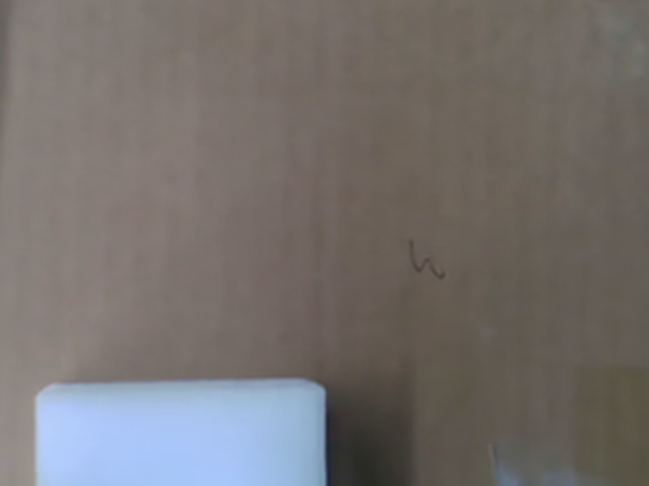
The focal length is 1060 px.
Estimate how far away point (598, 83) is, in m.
0.289
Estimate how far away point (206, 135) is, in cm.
28.8
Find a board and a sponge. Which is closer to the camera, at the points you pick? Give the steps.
Board: pixel (385, 166), depth ≈ 28.7 cm
Sponge: pixel (180, 461), depth ≈ 24.7 cm
Comparison: 24.7 < 28.7
Closer: sponge
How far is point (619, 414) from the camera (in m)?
0.283
